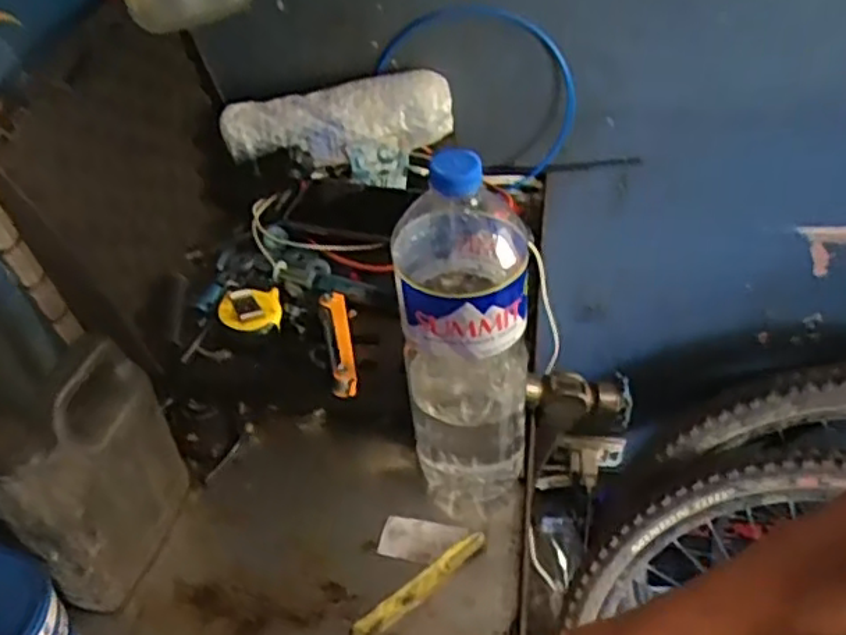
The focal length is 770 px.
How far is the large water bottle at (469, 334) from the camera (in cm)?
56.1
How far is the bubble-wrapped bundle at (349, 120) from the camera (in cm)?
85.4
